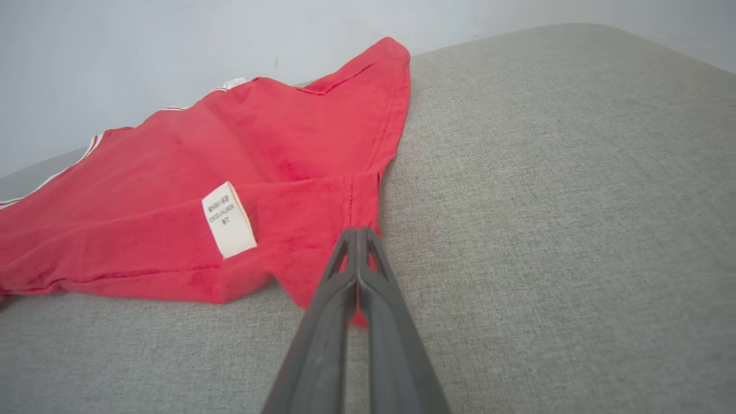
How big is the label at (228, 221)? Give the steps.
Physical size ~ 3.4 cm
Opposite edges: (215, 189), (240, 252)
Size in pixels = sqrt((240 - 215)**2 + (252 - 189)**2) = 68 px
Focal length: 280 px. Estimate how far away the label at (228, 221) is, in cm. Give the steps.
Distance from the camera = focal length * physical size / size in pixels = 280 * 3.4 / 68 = 14.0 cm
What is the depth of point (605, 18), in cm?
44.7
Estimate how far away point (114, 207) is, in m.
0.21
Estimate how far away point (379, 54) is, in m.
0.27
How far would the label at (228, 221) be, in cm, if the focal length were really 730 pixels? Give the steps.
Distance from the camera = focal length * physical size / size in pixels = 730 * 3.4 / 68 = 36.5 cm
